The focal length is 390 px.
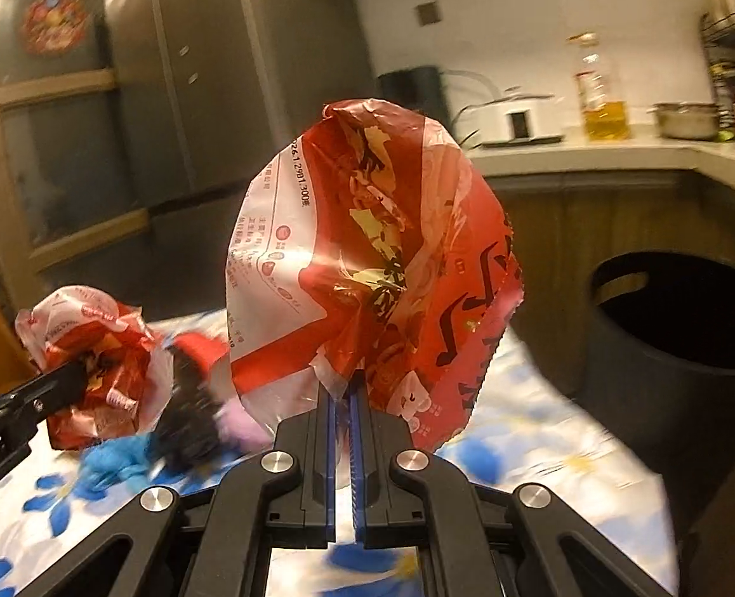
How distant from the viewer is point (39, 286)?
967 mm

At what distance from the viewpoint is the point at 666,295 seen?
0.352 m

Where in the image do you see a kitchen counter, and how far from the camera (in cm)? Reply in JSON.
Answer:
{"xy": [596, 154], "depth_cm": 71.4}

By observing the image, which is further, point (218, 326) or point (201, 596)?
point (218, 326)

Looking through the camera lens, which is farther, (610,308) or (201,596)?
(610,308)

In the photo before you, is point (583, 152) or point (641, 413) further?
point (583, 152)

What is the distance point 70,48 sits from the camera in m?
0.942

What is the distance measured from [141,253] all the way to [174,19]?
0.889 meters

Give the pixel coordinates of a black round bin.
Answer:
(686, 344)

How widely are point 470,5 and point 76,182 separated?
1596 millimetres

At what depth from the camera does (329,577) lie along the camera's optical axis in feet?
0.640

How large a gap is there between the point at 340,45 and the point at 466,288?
1.362 m

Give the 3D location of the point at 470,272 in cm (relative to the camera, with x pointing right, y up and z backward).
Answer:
(3.2, 0.8, -11.8)

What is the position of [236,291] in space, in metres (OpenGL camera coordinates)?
(-0.052, 0.003, -0.150)

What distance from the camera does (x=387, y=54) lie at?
133.0cm

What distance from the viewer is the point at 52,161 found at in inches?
39.19

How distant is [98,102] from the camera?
1.118m

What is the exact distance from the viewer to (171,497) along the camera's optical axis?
0.215ft

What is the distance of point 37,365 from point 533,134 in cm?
115.2
